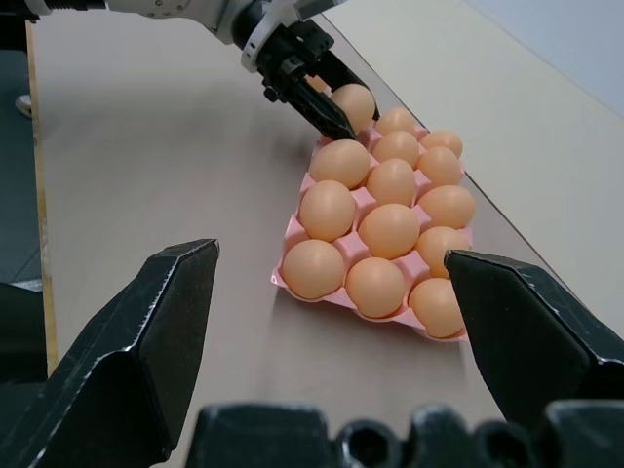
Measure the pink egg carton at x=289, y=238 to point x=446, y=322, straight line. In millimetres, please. 114
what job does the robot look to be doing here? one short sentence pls A robot gripper is handling eggs at a pink egg tray.
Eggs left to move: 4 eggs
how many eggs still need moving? 4 eggs
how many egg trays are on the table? Just one
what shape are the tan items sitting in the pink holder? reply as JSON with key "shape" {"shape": "oval"}
